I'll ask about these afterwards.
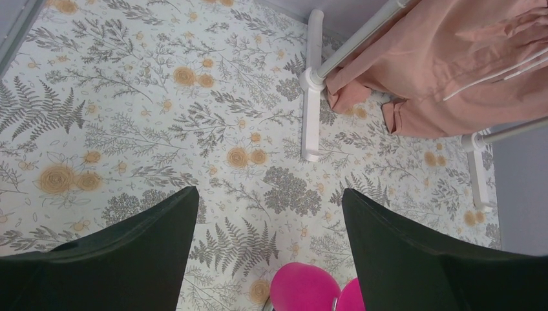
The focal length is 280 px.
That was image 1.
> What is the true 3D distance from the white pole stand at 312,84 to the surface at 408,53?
20.3 centimetres
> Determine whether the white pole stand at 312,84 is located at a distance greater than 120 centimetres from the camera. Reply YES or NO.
NO
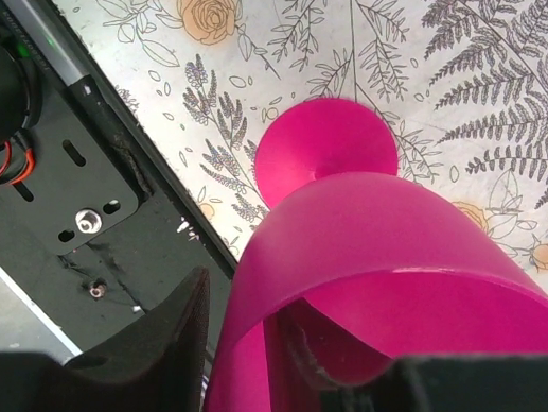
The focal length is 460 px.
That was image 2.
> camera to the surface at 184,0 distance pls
21.7 centimetres
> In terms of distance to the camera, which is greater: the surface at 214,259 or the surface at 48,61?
The surface at 214,259
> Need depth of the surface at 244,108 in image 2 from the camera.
23.7 centimetres
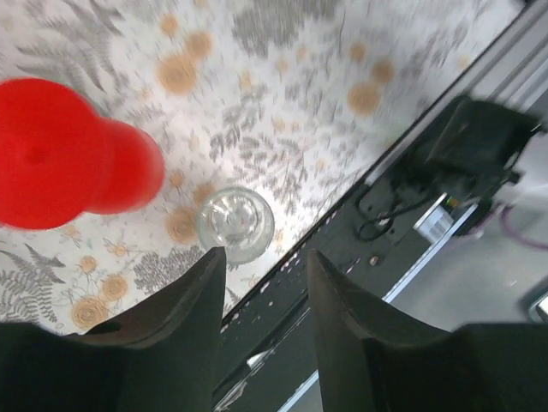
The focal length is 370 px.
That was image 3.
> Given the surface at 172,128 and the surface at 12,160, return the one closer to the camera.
The surface at 12,160
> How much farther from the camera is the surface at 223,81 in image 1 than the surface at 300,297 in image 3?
10.3 centimetres
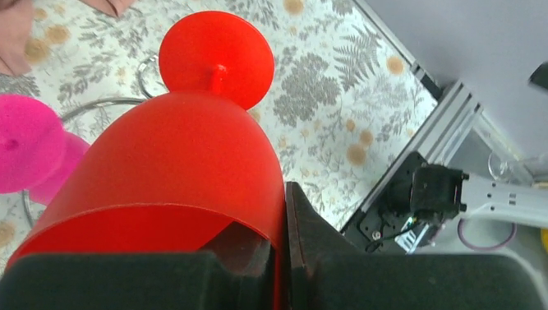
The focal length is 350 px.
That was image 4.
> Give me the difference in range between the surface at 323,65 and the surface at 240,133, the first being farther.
53.0 centimetres
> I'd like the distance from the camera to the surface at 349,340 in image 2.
8.7 centimetres
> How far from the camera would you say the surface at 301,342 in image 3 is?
44.3 centimetres
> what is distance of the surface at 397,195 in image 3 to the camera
44.2 centimetres
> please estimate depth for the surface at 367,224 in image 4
61.2 centimetres
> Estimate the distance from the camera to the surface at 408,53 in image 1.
43.5 centimetres
